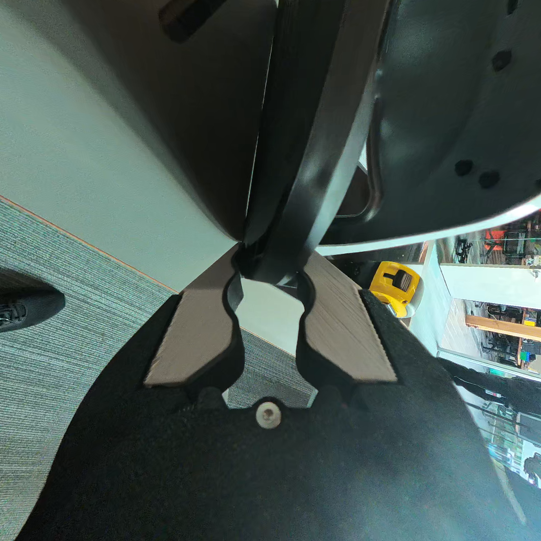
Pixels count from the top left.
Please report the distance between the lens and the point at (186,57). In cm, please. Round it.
approx. 17 centimeters
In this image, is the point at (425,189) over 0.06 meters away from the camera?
yes
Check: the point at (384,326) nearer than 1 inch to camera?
no
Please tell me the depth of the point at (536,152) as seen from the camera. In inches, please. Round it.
approx. 3 inches
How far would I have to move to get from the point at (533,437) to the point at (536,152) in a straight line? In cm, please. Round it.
approx. 370 centimeters
